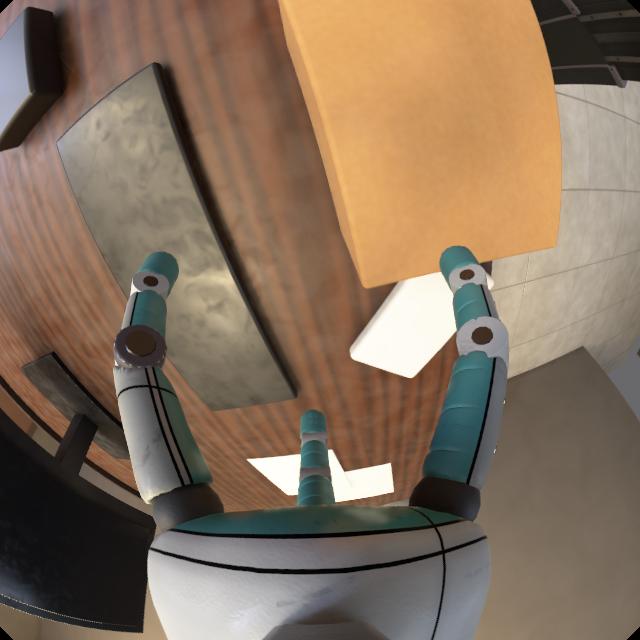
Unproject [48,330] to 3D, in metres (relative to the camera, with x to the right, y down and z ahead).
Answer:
(-0.543, 0.021, 0.336)

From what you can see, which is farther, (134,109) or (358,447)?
(358,447)

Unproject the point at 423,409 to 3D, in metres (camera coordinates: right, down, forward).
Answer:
(0.211, 0.183, 0.497)

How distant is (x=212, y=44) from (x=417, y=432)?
75.0cm

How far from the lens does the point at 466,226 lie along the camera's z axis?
0.152 m

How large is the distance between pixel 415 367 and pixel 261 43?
1.494 ft

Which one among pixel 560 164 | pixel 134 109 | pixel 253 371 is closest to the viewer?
pixel 560 164

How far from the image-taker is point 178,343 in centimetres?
34.3

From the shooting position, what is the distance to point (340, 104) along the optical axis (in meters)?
0.109

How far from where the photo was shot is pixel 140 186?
21.5 centimetres

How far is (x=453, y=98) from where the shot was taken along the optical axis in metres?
0.103

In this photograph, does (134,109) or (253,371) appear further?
(253,371)

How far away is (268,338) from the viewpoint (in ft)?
1.153

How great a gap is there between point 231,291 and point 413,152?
0.243 m

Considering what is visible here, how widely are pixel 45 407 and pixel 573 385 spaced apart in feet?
11.089

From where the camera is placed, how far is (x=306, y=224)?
276 mm

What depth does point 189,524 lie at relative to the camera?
33mm

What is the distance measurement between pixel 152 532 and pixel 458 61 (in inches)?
42.79

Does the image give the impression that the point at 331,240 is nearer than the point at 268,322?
Yes

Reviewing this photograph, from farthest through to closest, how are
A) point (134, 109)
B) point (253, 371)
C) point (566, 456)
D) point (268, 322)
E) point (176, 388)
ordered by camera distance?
1. point (566, 456)
2. point (176, 388)
3. point (253, 371)
4. point (268, 322)
5. point (134, 109)

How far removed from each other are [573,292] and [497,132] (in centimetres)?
229.7

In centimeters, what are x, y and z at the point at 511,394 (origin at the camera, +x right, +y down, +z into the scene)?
(163.4, 63.6, 181.2)

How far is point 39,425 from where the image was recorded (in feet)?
1.789
